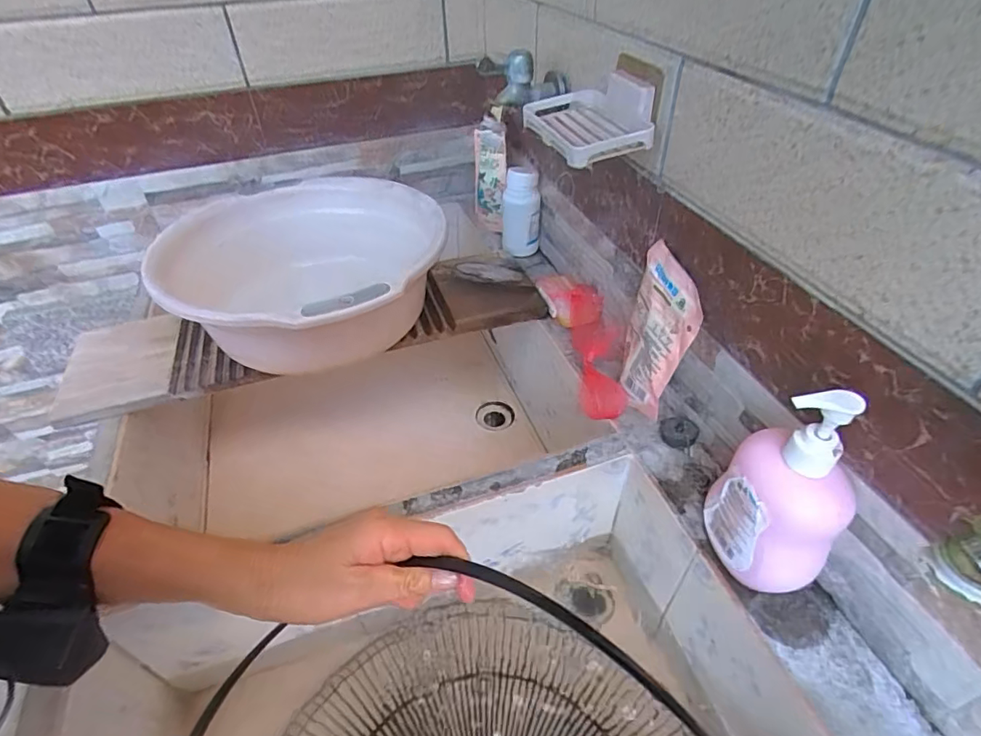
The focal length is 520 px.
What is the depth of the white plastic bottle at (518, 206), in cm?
75.3
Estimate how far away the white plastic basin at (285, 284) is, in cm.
62.7
